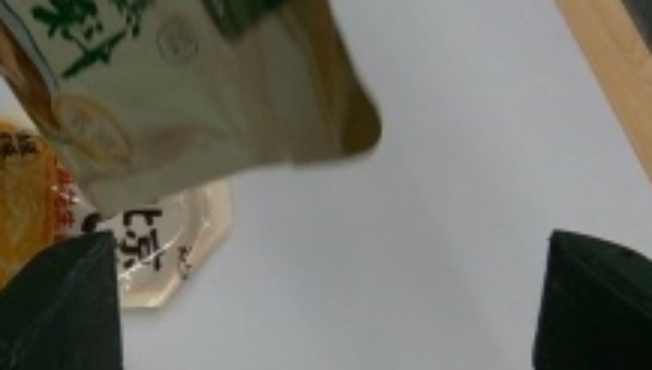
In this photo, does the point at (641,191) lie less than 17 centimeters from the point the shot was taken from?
no

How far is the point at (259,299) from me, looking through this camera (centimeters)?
29.2 centimeters.

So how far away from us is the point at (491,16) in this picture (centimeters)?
Roughly 41.9 centimeters from the viewpoint.

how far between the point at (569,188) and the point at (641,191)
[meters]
Close to 0.053 meters.

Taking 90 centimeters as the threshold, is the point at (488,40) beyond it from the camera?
no

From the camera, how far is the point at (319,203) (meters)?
Its depth is about 0.324 meters.

